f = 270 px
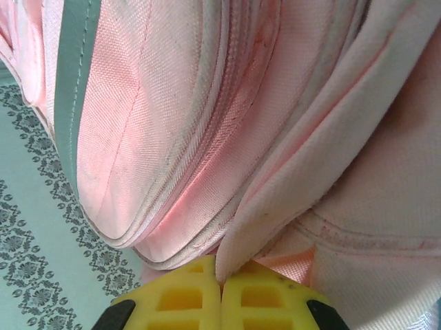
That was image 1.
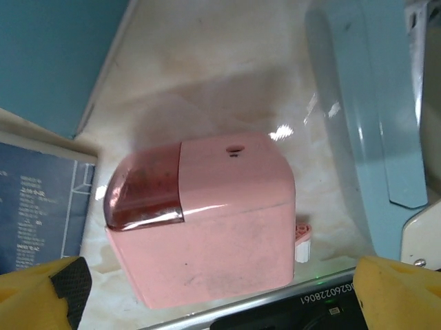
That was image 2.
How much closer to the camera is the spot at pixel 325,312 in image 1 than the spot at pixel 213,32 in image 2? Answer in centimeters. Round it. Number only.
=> 7
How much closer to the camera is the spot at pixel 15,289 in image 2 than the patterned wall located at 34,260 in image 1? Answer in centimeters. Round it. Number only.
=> 47
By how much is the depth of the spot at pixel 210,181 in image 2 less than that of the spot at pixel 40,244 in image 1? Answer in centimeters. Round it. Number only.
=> 45
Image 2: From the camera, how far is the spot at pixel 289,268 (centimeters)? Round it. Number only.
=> 12
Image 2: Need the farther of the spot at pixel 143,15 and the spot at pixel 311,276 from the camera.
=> spot at pixel 311,276
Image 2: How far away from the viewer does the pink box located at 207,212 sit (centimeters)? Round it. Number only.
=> 10
